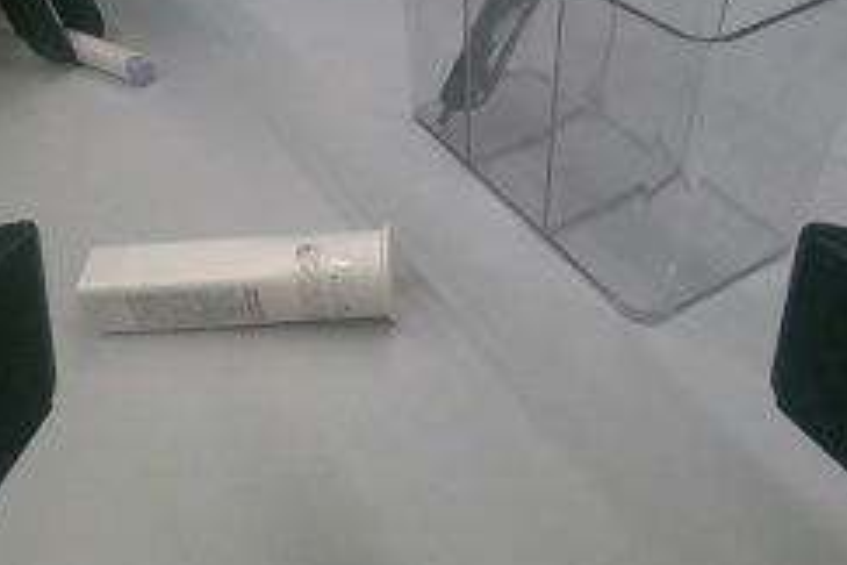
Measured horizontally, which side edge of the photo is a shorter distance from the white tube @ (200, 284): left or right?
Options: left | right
left
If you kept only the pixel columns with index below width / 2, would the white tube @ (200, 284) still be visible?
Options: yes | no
yes
